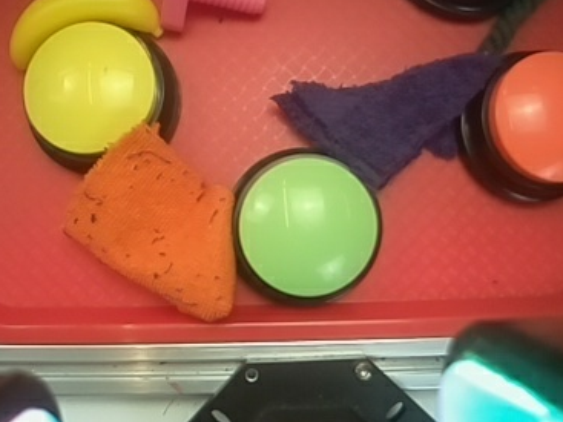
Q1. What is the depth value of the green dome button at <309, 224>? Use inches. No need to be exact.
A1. approx. 10in

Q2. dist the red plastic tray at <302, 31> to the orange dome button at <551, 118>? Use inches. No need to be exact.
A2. approx. 6in

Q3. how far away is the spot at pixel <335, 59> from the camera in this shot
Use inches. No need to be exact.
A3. approx. 12in

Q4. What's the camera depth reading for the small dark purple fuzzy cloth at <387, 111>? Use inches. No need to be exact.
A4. approx. 11in

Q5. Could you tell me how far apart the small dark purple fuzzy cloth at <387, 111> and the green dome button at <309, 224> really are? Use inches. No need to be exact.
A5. approx. 3in

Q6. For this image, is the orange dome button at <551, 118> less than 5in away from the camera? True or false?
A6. false

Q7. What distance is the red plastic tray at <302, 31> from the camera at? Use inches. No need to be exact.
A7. approx. 12in

